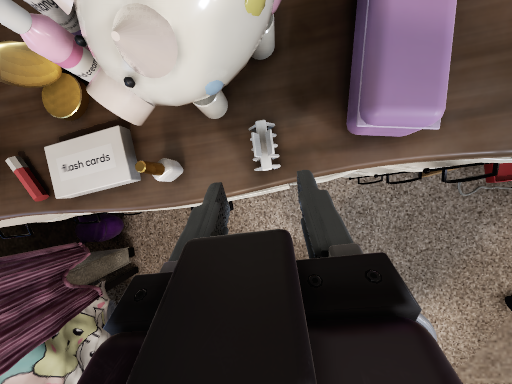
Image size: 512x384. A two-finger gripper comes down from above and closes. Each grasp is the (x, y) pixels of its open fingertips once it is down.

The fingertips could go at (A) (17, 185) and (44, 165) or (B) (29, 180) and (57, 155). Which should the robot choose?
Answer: A

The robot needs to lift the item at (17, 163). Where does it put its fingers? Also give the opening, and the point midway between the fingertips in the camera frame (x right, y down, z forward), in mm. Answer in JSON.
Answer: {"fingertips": [[17, 189], [46, 165]], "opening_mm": 59, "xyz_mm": [-314, -20, 279]}

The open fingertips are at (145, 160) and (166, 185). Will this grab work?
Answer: Yes

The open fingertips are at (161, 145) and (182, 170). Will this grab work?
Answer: No

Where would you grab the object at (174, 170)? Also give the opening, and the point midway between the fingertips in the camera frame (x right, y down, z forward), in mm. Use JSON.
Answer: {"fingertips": [[144, 181], [175, 157]], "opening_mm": 46, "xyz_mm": [-107, -25, 223]}

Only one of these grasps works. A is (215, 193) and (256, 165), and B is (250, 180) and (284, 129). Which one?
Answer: B

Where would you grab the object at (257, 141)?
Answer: [[243, 152], [287, 144]]

